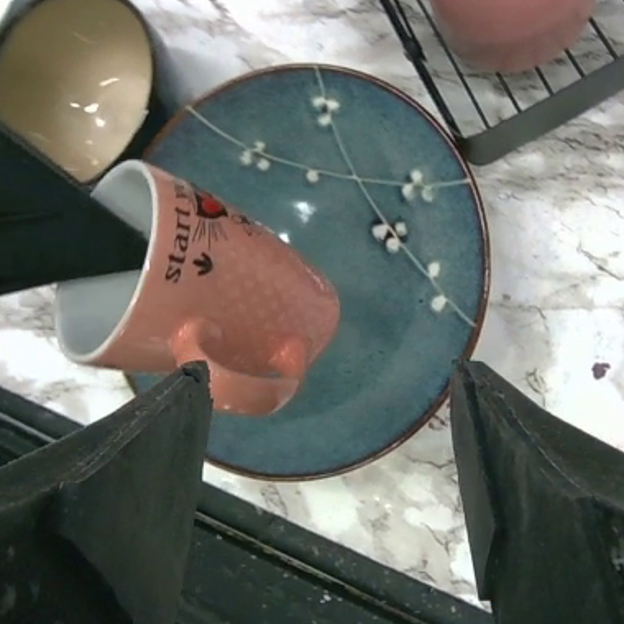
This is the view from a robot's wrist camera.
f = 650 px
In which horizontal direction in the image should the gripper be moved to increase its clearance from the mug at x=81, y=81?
Right
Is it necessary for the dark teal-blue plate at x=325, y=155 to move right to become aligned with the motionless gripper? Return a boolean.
True
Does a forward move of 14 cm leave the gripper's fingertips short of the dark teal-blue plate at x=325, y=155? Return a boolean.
True
